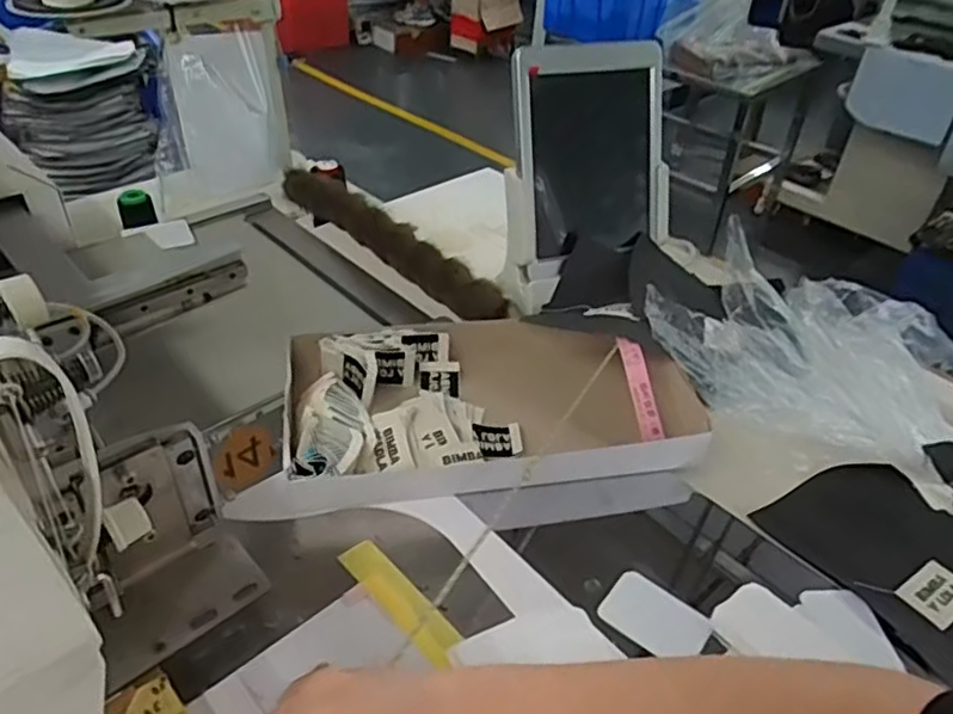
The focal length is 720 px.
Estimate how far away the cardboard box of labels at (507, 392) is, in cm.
56.5
